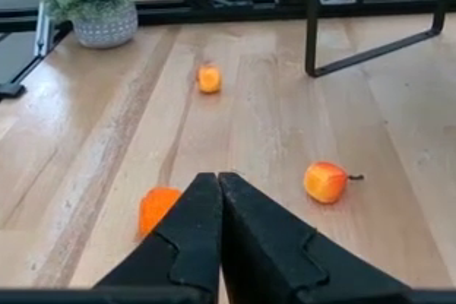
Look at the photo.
Input: Would denying that the small round orange fruit at (211,76) is to the left of the small orange-yellow fruit at (328,179) be a mistake?
Output: yes
Input: Suppose the small round orange fruit at (211,76) was accidentally set down in the small orange-yellow fruit at (328,179)'s spot. To return it, should it go left or right in this view?
Output: left
